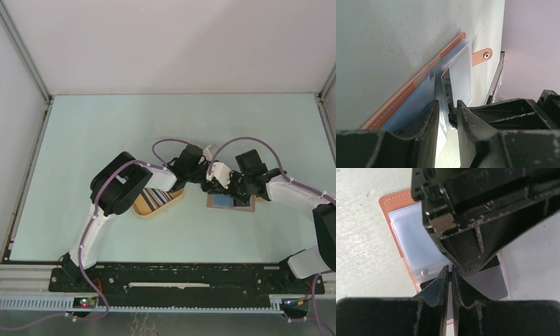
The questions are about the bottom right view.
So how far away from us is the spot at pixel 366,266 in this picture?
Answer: 15.4 centimeters
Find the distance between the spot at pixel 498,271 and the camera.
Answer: 16.0 centimeters
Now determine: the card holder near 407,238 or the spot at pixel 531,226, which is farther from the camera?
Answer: The card holder near 407,238
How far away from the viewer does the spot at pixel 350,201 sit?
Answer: 13.2 centimeters
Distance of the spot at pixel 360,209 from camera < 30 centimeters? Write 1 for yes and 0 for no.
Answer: 1
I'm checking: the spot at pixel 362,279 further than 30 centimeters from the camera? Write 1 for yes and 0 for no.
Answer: 0
